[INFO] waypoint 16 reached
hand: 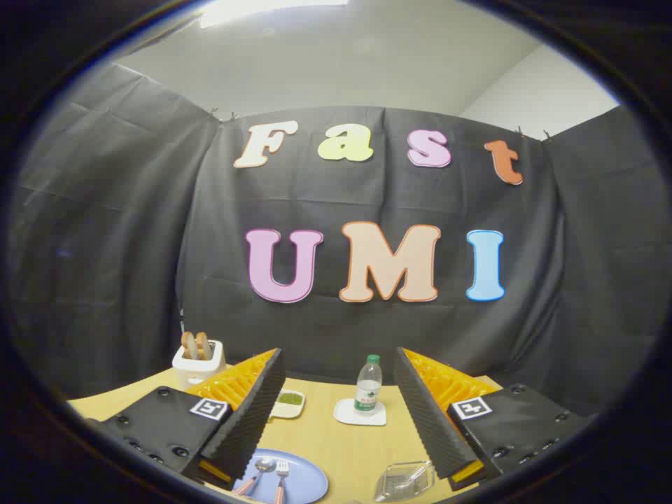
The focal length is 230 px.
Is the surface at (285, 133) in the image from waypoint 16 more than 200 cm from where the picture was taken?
nope
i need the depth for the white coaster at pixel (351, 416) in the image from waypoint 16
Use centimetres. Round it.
approx. 45 cm
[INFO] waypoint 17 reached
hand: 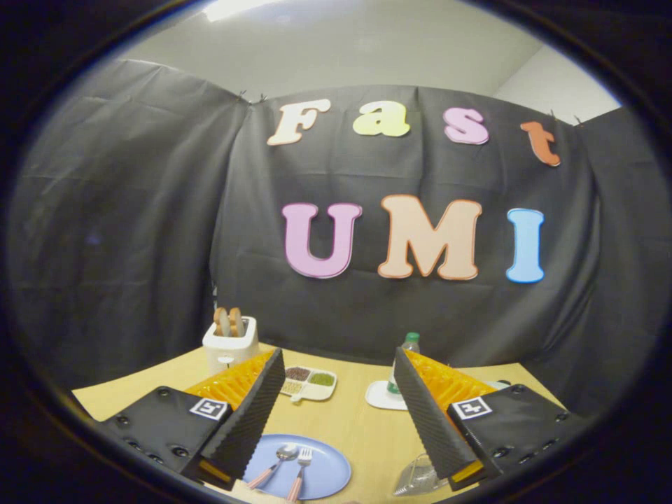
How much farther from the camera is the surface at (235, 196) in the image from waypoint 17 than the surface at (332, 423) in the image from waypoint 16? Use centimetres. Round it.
53 cm
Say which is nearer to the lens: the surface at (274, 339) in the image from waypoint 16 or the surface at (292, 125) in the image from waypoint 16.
the surface at (274, 339) in the image from waypoint 16
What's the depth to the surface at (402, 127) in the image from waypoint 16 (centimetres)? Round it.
approx. 86 cm
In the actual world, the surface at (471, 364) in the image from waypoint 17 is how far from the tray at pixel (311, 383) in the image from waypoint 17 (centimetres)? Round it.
approx. 57 cm
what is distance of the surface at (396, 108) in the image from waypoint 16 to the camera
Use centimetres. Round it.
approx. 88 cm
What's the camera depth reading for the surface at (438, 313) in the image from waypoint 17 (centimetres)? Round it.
approx. 69 cm
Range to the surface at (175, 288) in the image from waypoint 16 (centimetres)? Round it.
approx. 88 cm
